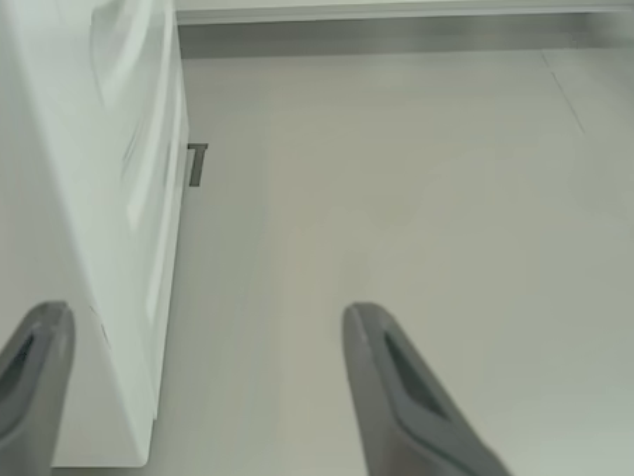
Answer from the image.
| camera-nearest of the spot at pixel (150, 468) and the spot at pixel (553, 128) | The spot at pixel (150, 468) |
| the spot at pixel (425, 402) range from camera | 9.9 centimeters |
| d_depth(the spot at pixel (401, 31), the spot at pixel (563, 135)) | 18.1 centimeters |
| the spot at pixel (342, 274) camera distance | 65.9 centimeters |
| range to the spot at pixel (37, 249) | 31.8 centimeters |
